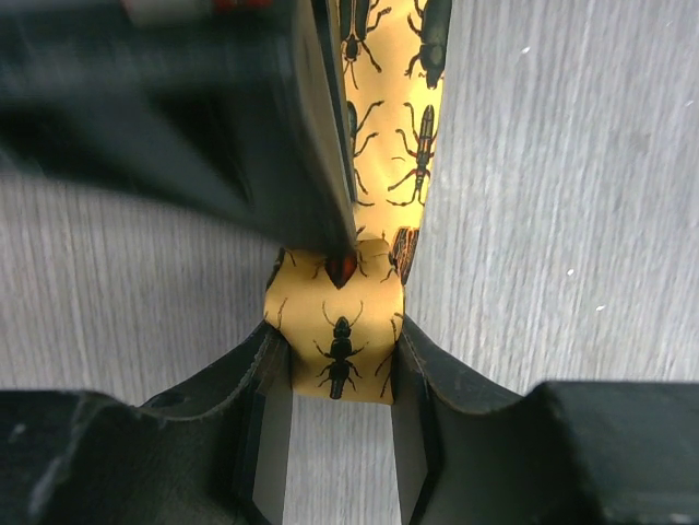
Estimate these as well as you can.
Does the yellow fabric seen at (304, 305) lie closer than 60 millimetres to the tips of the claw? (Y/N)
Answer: Y
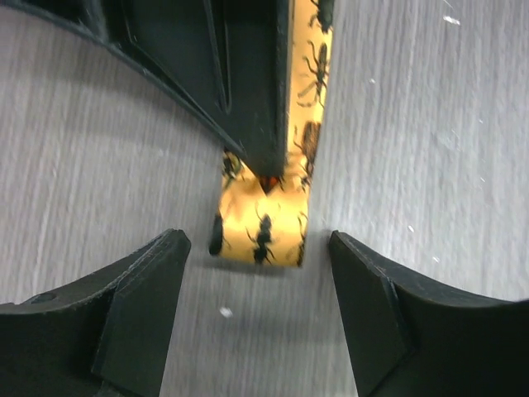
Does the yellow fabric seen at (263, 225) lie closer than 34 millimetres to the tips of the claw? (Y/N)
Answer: Y
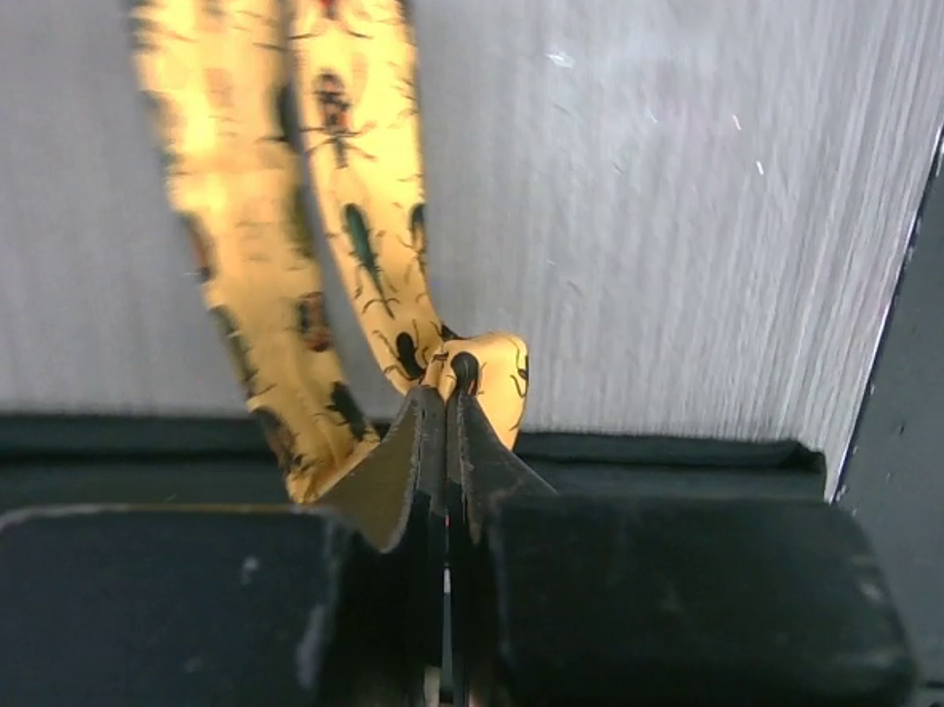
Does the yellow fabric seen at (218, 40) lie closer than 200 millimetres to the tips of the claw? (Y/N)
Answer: Y
